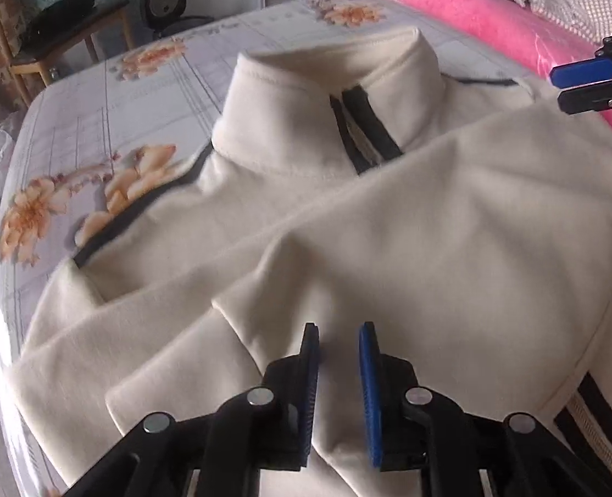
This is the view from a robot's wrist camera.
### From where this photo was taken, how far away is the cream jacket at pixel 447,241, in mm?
167 millimetres, roughly.

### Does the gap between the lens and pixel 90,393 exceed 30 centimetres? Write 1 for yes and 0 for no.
0

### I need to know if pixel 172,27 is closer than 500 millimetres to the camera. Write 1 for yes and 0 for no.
0

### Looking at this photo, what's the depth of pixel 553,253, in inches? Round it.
Pixel 553,253 sits about 6 inches away.

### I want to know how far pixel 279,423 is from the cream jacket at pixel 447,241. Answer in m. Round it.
It's about 0.13 metres.

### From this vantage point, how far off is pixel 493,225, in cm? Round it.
Approximately 17 centimetres.

